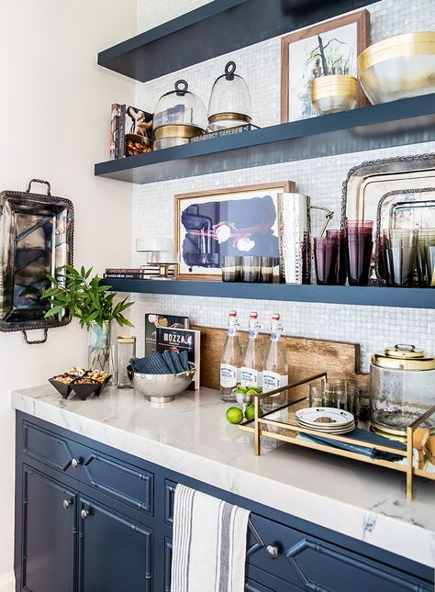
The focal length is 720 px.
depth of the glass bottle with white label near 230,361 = 2.56 meters.
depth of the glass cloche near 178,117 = 2.67 meters.
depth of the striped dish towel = 2.02 meters.
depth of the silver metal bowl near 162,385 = 2.48 meters.
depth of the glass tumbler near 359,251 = 2.11 meters.
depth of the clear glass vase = 2.79 meters.
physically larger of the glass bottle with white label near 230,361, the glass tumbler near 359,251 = The glass bottle with white label.
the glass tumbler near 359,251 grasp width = 0.08 meters.
